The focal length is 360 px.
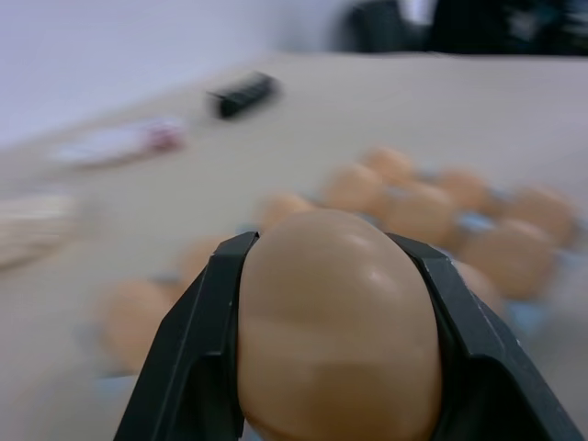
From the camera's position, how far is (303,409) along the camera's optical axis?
5.8 centimetres

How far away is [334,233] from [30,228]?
312 millimetres

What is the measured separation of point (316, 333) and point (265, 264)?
0.054 ft

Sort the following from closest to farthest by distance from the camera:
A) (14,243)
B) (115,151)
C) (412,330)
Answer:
(412,330) < (14,243) < (115,151)

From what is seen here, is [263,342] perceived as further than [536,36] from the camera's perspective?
No

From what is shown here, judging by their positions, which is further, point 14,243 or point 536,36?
point 536,36

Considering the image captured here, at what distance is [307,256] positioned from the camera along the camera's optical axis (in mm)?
66

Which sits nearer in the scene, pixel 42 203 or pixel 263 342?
pixel 263 342

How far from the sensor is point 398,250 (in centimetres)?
7.2

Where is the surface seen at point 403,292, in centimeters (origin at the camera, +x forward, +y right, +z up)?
(6.4, 1.9, -1.3)

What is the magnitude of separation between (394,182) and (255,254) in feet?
0.648

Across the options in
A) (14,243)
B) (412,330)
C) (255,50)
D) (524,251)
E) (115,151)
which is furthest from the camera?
(255,50)

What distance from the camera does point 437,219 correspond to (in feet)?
0.655

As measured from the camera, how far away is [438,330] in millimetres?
63

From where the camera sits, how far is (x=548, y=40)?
2.693ft

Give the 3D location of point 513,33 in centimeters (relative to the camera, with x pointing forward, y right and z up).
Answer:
(84.5, 51.8, 44.5)

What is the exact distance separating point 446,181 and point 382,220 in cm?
4.6

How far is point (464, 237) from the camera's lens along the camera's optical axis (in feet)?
0.650

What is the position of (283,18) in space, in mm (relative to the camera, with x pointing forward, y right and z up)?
(823, -24, 464)

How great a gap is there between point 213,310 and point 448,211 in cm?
17.1

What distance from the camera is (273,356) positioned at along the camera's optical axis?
0.061 meters

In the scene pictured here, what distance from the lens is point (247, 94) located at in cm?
49.8

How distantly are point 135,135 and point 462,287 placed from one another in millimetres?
436
